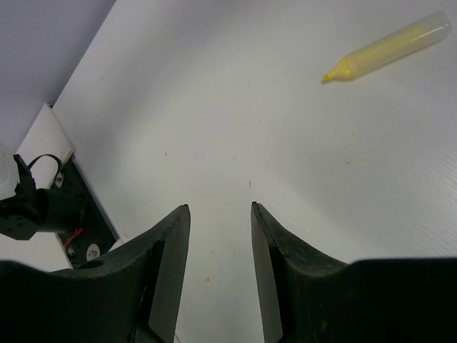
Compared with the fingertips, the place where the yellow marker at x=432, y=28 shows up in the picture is higher.
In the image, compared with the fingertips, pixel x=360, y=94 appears higher.
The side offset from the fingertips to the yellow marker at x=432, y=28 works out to 17.2 centimeters to the right.
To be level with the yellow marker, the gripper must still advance 15.5 centimeters.
